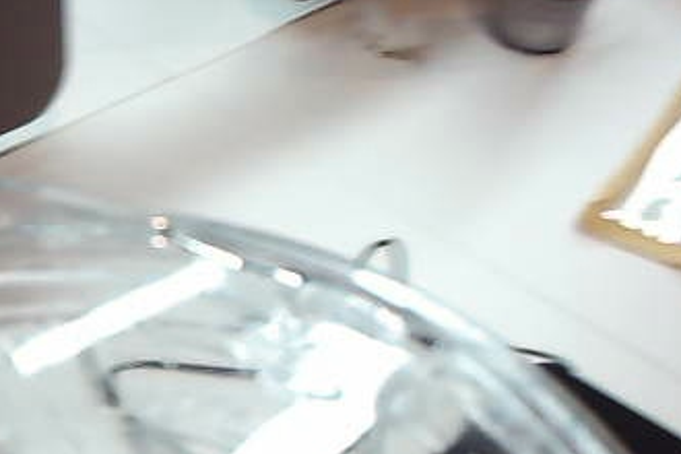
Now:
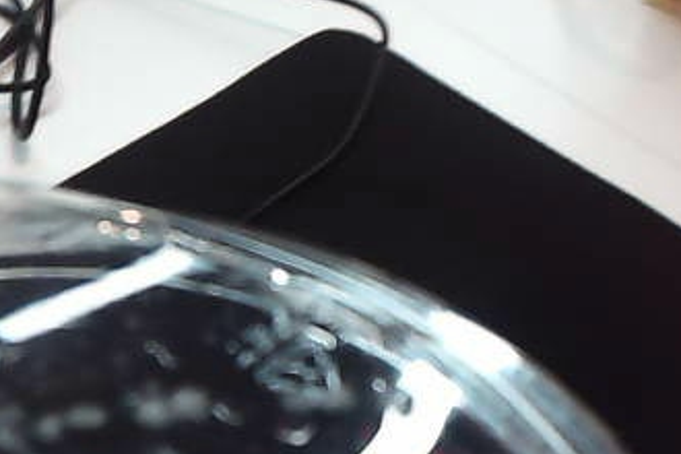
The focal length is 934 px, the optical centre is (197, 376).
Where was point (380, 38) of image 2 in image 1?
[567, 358]
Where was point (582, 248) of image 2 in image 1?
out of view
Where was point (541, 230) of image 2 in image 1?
out of view
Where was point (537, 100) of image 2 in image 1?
out of view
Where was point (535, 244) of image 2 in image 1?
out of view
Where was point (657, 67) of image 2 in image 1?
out of view
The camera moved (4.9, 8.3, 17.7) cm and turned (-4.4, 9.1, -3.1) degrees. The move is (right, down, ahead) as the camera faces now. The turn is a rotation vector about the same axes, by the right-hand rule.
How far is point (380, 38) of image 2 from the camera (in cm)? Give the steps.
Match in image 1: (567, 358)
Lens distortion: small
Without the rotation = (567, 358) rotated by (4.4, -9.1, 3.1) degrees = (408, 304)
Parallax in y = 304 − 38 = 266 px
Pixels from centre = 304 − 376 = -72 px
Depth = (focal length × move down − pixels from centre × move ahead) / parallax = (934 × 8.3 − (-72) × 17.7) / 266 = (7752.2 − (-1274.4)) / 266 = 9026.6 / 266 = 33.9 cm
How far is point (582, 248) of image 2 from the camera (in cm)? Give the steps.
Match in image 1: out of view, so can't triangulate
Depth ≈ 28.0 cm
